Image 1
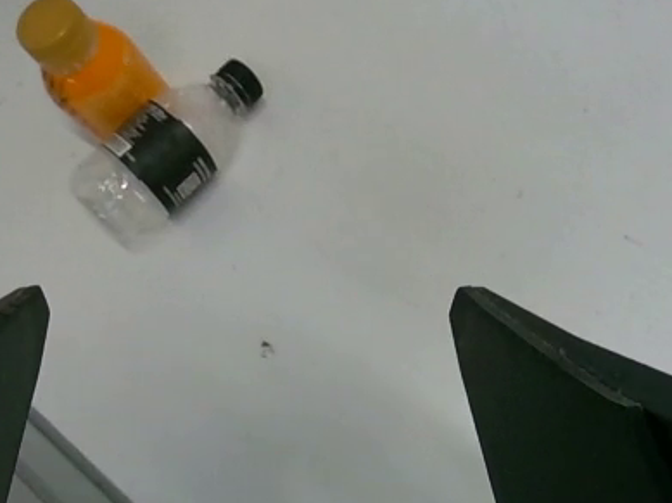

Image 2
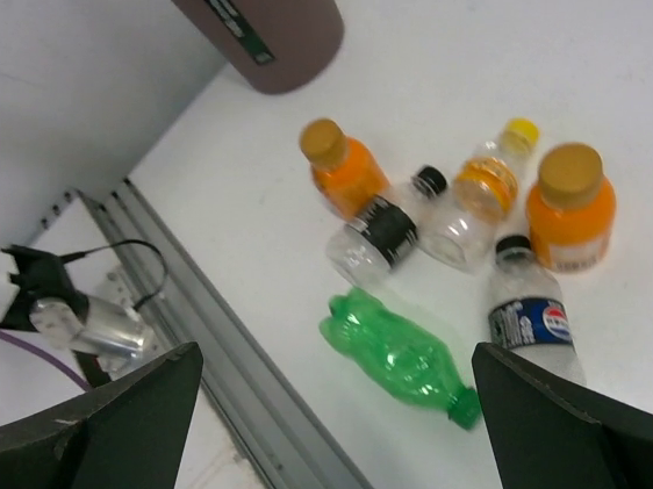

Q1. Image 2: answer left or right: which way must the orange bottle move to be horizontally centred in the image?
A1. left

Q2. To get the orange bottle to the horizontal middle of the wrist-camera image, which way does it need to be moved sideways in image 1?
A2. right

